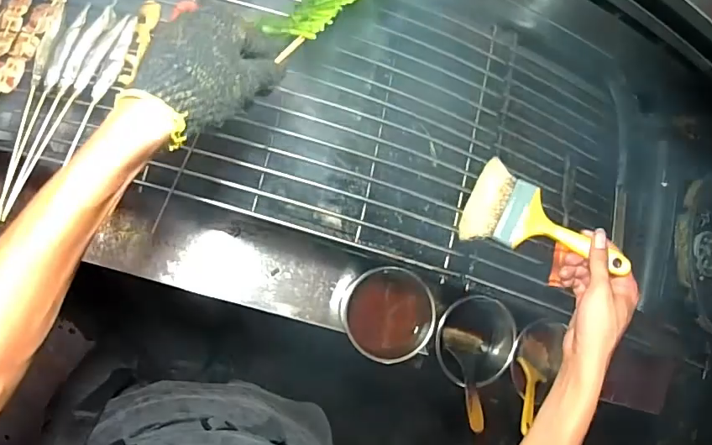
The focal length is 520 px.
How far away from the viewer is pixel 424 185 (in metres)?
0.716

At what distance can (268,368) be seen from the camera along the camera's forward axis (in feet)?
4.825

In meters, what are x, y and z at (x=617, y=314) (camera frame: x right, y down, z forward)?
(0.257, 0.078, 0.451)

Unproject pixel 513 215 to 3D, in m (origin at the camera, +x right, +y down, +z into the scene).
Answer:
(0.172, -0.011, 0.547)

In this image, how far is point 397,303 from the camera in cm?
100.3

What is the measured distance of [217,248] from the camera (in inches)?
28.39

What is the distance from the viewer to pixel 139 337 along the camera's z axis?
1.355m

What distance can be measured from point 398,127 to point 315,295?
0.283 m

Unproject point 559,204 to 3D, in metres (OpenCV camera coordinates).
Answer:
(0.282, -0.032, 0.677)

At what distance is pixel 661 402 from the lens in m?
0.942

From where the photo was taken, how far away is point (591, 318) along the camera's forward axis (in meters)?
0.460

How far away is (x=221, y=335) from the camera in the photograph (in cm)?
142.9

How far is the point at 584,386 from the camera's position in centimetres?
44.9
